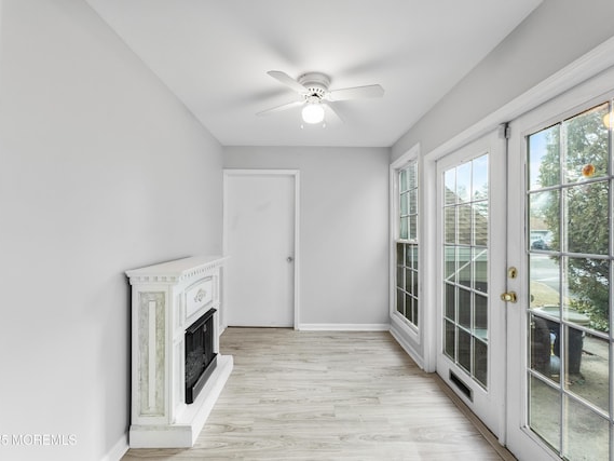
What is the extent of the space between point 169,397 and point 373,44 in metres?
2.44

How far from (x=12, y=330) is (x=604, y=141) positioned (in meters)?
2.42

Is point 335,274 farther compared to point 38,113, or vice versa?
point 335,274

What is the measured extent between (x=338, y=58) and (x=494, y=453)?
2589 mm

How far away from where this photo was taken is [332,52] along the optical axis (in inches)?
81.5

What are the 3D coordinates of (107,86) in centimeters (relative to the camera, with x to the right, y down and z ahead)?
(-107, -77, 183)

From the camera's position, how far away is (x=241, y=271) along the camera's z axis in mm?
4461

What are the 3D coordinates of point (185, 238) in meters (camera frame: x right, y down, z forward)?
(-1.09, 0.07, 3.05)

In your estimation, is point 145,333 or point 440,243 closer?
point 145,333

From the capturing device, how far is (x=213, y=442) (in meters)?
2.10

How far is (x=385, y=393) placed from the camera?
2.68 metres

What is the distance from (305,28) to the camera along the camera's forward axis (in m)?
1.83

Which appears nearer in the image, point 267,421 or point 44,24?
point 44,24

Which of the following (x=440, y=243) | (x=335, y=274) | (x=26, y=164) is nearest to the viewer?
(x=26, y=164)

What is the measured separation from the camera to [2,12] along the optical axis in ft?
3.91

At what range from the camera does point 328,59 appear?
2.16 metres

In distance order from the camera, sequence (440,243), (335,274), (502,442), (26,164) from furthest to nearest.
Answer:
(335,274) > (440,243) > (502,442) > (26,164)

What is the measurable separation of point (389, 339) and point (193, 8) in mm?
3666

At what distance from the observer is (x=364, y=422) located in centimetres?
229

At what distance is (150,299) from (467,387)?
2.31 meters

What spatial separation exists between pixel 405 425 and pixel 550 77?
220 centimetres

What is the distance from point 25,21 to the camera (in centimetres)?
130

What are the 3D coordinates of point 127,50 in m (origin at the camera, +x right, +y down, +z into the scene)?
(-1.07, -1.08, 2.03)
